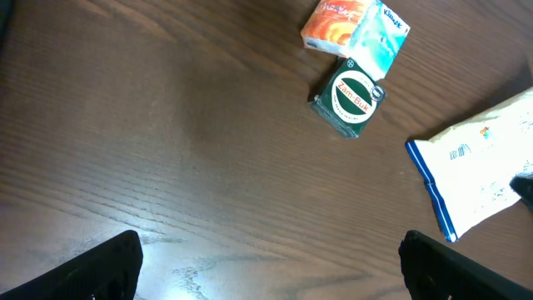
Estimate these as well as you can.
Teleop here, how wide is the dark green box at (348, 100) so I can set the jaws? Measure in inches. 2.4 inches
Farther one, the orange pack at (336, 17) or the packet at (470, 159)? the packet
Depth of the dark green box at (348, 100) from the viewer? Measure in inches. 11.2 inches
